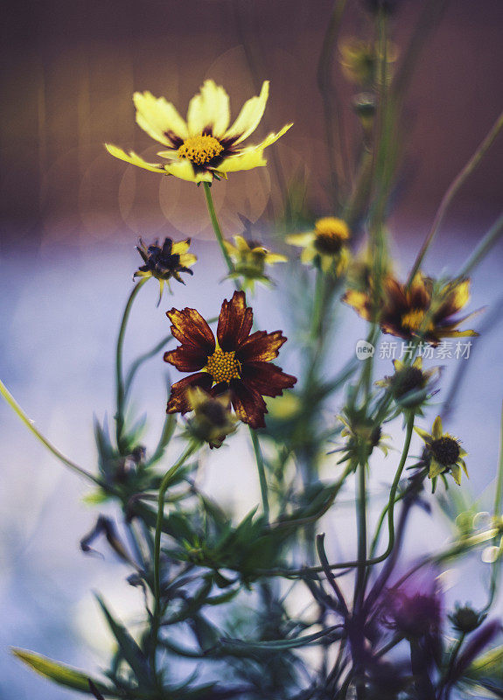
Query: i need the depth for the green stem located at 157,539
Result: That's 20 cm.
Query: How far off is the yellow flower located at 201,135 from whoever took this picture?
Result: It's about 25 cm away.
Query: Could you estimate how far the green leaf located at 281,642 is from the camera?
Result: It's about 22 cm away.
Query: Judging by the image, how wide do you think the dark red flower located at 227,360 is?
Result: roughly 3 cm
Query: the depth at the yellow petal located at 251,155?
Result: About 22 cm.
